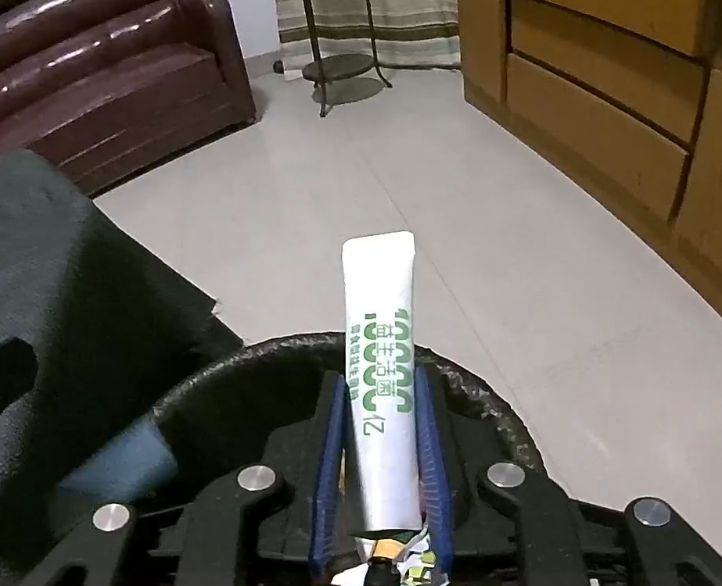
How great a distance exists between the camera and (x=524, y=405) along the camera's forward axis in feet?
2.47

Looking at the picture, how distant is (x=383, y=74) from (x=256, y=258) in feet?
3.71

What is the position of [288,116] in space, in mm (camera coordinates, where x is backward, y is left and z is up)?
(-1720, 280, 665)

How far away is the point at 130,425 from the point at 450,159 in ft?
4.06

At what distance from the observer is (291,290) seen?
1050mm

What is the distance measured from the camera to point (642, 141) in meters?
0.83

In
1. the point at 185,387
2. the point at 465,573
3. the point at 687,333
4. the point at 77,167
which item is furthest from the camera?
the point at 77,167

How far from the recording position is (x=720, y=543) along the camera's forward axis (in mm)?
489

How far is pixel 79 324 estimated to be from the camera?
8.57 inches

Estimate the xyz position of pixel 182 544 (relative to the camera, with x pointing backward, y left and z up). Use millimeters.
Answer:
(-64, 28, -40)

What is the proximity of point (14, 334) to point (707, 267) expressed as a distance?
1043 mm

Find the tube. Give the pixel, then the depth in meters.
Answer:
[380, 305], 0.130 meters

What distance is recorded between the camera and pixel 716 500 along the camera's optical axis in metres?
0.54

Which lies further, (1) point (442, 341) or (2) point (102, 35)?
(2) point (102, 35)

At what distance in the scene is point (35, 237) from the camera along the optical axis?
10.11 inches

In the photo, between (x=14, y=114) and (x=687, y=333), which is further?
(x=14, y=114)

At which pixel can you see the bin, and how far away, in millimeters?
(216, 391), 285 millimeters

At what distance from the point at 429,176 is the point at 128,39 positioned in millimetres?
1370

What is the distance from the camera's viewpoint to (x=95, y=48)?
1532 mm
